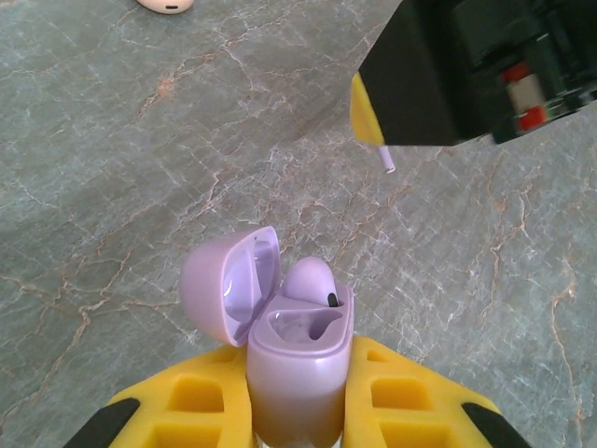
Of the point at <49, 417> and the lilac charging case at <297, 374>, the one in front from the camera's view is the lilac charging case at <297, 374>.
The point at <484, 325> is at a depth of 26.4 centimetres.
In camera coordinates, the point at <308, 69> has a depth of 30.0 centimetres.
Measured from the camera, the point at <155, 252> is 20.4 centimetres away.
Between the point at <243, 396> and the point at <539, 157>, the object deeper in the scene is the point at <539, 157>.
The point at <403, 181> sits 29.0 centimetres from the camera.
